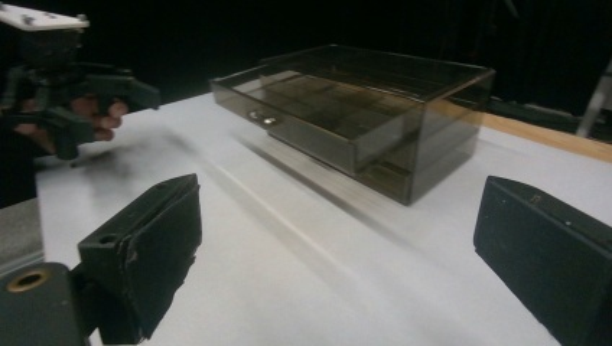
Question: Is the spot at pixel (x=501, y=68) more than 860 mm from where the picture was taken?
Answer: Yes

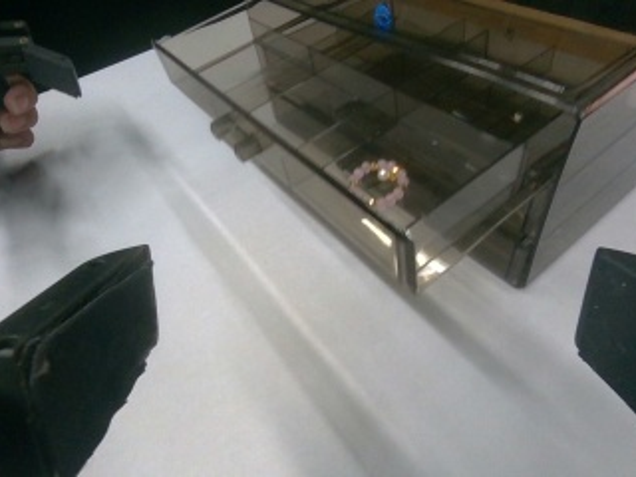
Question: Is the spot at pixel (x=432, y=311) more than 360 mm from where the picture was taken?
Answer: No

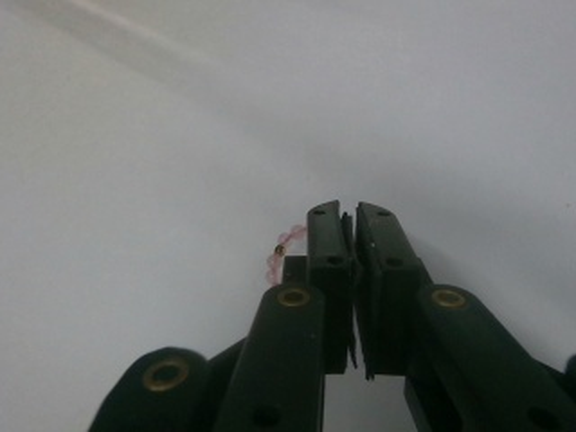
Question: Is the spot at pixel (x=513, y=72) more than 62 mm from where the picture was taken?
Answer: Yes

